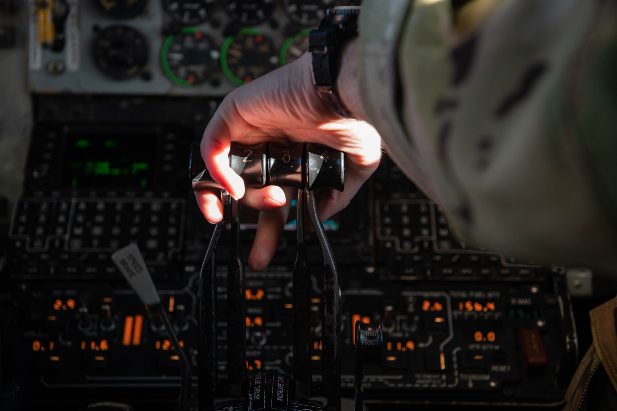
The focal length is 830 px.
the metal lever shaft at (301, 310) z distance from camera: 0.613 m
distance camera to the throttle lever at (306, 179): 0.615 m
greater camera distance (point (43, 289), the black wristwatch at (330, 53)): point (43, 289)
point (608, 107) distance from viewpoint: 0.385 m
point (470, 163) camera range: 0.418 m
